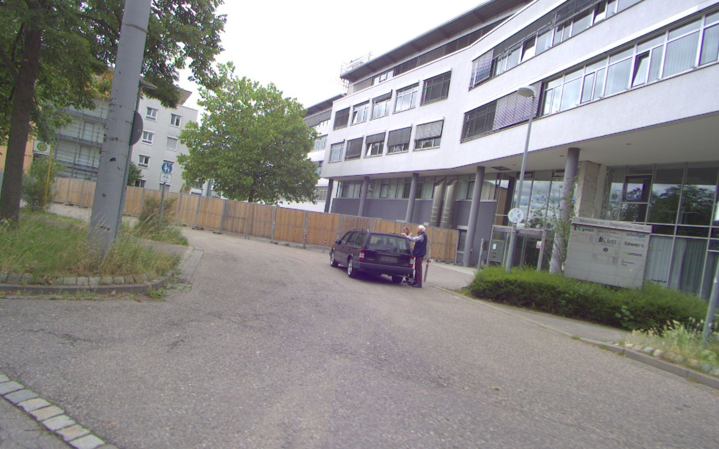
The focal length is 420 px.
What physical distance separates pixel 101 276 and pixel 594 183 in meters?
22.8

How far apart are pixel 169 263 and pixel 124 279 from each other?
51.0 inches

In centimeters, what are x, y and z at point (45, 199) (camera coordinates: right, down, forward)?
(-1599, -122, 2102)

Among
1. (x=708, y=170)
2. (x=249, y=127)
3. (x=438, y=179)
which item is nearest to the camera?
(x=708, y=170)

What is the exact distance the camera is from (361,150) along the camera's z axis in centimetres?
4072

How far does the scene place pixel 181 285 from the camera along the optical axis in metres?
7.92

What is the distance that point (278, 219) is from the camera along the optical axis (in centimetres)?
2548

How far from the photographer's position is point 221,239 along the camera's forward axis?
22331 millimetres

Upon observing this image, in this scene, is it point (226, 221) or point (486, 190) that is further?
point (486, 190)

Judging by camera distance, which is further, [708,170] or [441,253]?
[441,253]

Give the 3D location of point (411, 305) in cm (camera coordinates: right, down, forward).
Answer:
(113, 169, 919)

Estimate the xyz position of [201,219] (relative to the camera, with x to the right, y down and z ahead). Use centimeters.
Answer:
(-1042, -31, 2746)

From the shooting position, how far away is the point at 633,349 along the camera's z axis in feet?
23.1

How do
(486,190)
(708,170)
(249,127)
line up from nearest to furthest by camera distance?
(708,170), (486,190), (249,127)

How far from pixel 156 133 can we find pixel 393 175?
2981cm

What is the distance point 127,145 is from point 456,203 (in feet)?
86.9

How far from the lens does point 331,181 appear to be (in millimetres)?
47067

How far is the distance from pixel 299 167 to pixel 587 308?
2743 centimetres

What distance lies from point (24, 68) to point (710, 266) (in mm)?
24748

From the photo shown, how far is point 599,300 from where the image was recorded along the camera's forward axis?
10.4m

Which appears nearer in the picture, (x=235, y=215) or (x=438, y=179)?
(x=235, y=215)

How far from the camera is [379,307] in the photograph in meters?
8.40

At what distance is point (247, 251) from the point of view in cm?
1722
